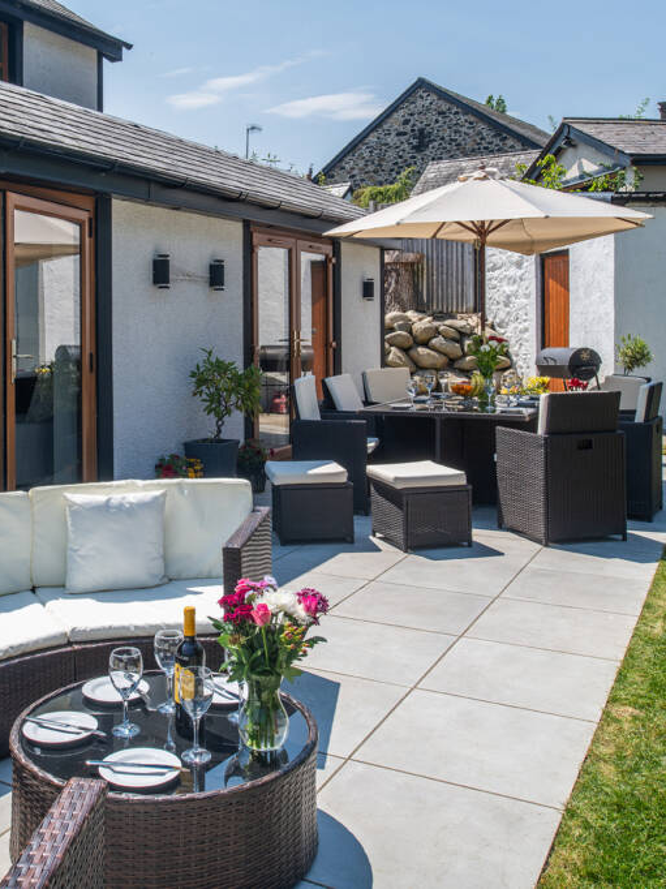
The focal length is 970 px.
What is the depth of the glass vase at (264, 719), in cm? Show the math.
Edge pixels: (264, 675), (264, 753)
Physical size ≈ 20.8 cm
Apparent size = 753 − 675 = 78 px
Depth = focal length × physical size / apparent size = 970 × 20.8 / 78 = 258.7 cm
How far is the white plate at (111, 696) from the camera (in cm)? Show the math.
Edge pixels: (81, 688), (148, 694)
Physical size ≈ 20.5 cm
Apparent size = √((148 − 81)² + (694 − 688)²) = 67 px
Depth = focal length × physical size / apparent size = 970 × 20.5 / 67 = 296.8 cm
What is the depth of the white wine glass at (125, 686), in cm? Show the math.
Edge pixels: (125, 646), (125, 739)
Physical size ≈ 27.7 cm
Apparent size = 739 − 646 = 93 px
Depth = focal length × physical size / apparent size = 970 × 27.7 / 93 = 288.9 cm
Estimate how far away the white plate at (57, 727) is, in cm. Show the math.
Edge pixels: (21, 734), (98, 724)
Physical size ≈ 21.8 cm
Apparent size = √((98 − 21)² + (734 − 724)²) = 78 px
Depth = focal length × physical size / apparent size = 970 × 21.8 / 78 = 271.1 cm
